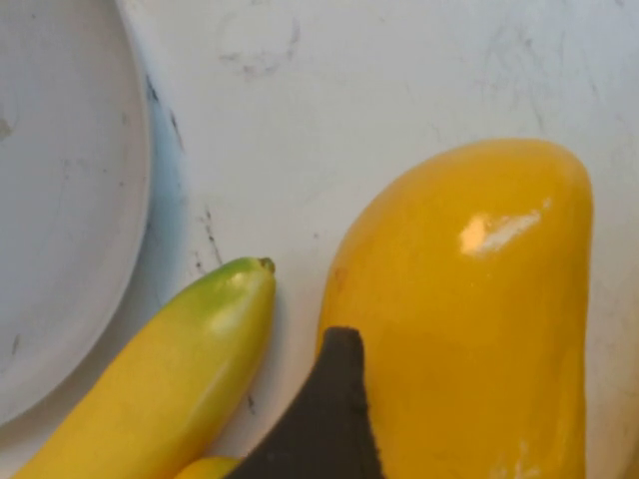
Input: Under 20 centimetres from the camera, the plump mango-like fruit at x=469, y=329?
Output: Yes
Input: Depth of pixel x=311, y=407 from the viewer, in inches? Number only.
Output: 3.2
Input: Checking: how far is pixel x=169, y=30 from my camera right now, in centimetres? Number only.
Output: 16.7
